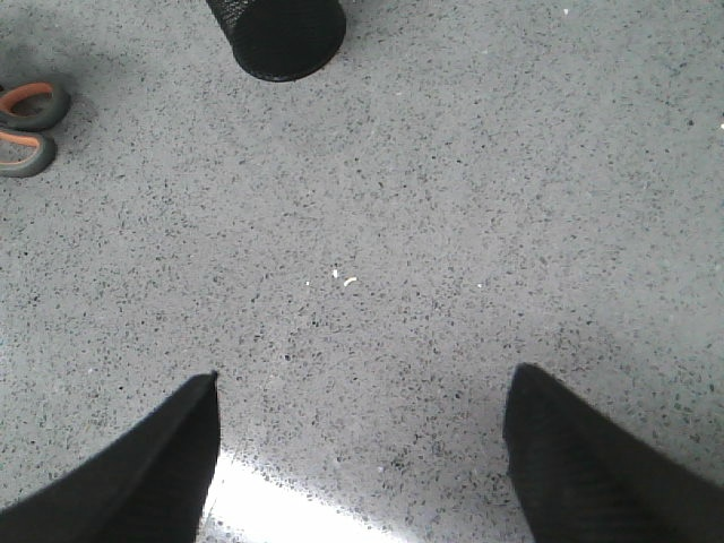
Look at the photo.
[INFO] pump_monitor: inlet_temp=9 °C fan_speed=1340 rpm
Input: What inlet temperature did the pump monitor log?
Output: 9 °C
Input: Tell me how far it is between the surface at x=640, y=120 and the bucket located at x=277, y=34. In inches, please.
Output: 9.2 inches
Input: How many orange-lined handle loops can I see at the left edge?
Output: There are two handle loops.
Input: The surface at x=210, y=174 or the surface at x=612, y=200, farther from camera?
Output: the surface at x=210, y=174
Input: How far is the bucket located at x=277, y=34 from where the picture was taken? In inches, please.
Output: 14.5 inches
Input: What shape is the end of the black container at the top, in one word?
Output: Round
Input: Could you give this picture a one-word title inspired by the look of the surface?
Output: Speckled
